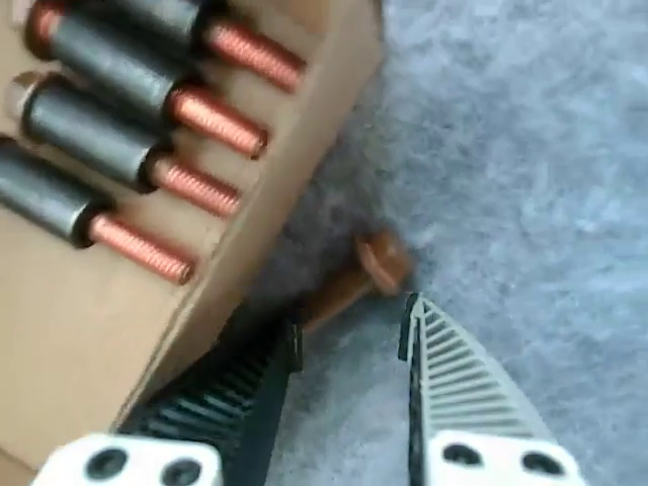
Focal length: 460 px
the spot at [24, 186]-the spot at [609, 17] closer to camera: The spot at [609, 17]
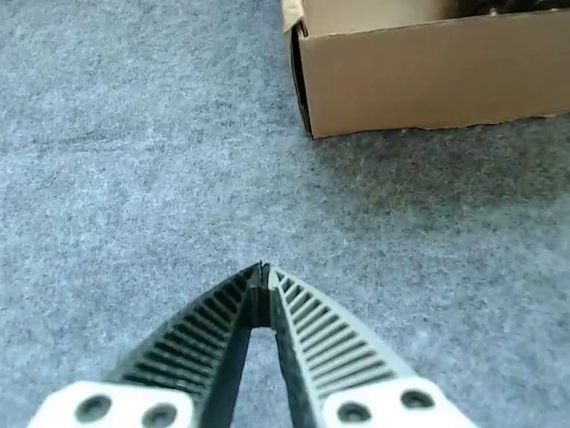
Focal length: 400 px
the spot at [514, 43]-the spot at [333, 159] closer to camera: The spot at [514, 43]
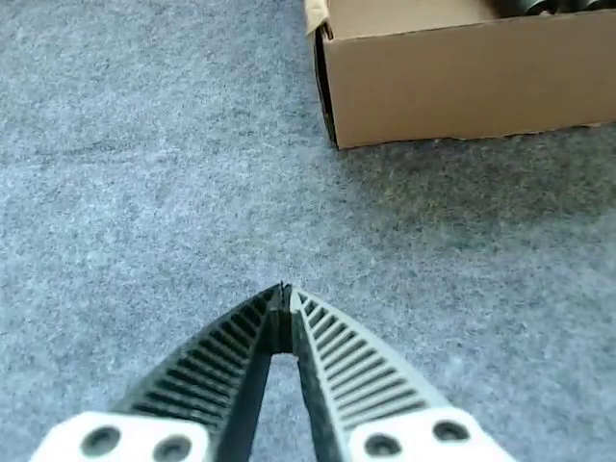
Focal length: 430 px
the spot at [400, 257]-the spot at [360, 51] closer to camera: The spot at [360, 51]
